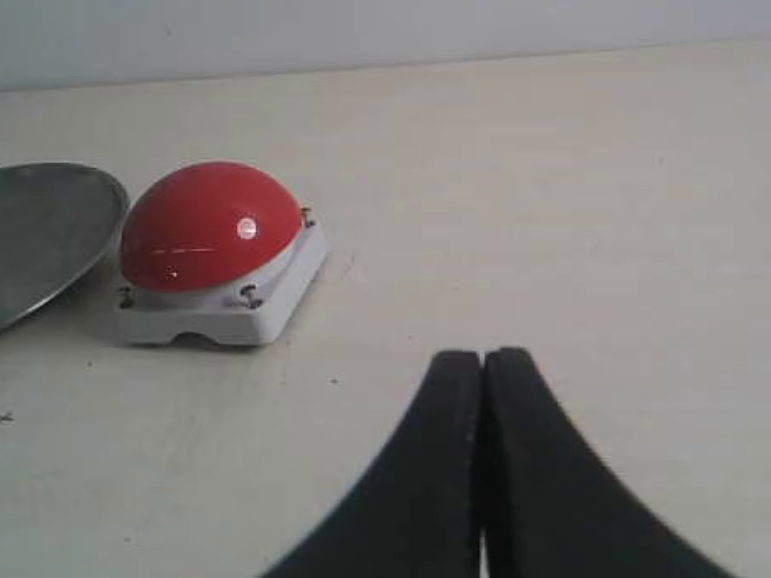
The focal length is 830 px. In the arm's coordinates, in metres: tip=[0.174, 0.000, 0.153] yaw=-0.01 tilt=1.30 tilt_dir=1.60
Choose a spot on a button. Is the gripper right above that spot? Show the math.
Button: at (209, 227)
Going straight down, the gripper lands: below the image
Error right in the image ≈ -0.144 m
Error up in the image ≈ 0.236 m
Image right, in the arm's axes = (cos(yaw), sin(yaw)) = (cos(-0.01), sin(-0.01)) = (1.000, -0.010)
Image up, in the arm's axes = (-sin(yaw), cos(yaw)) = (0.010, 1.000)
Move = error right × image right + error up × image up = -0.144 × (1.000, -0.010) + 0.236 × (0.010, 1.000) = (-0.142, 0.237) m
Target = tip + move = (0.174, 0.000) + (-0.142, 0.237) = (0.032, 0.237) m
Length of the move = √((-0.142)² + 0.237²) = 0.276 m
Lined up (within 0.02 m)? 0.276 ≥ 0.02, so no
